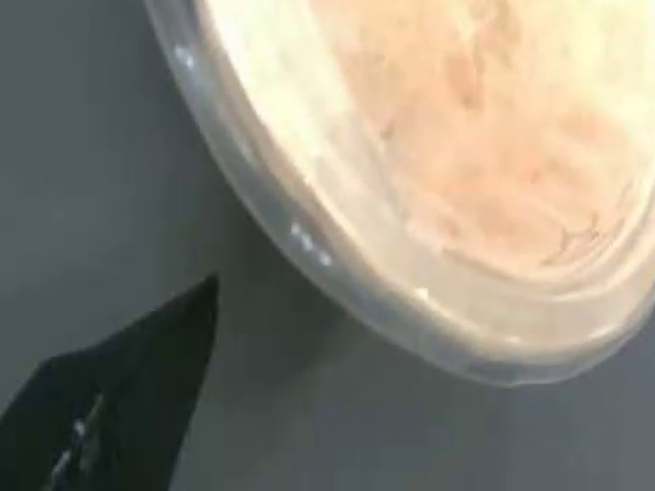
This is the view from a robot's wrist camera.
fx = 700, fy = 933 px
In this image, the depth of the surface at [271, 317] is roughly 0.17 m.
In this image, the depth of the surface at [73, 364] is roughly 0.10 m.
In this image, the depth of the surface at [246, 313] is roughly 0.17 m.
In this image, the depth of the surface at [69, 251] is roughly 0.15 m.
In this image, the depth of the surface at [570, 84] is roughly 0.20 m.
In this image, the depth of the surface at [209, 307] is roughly 0.13 m.
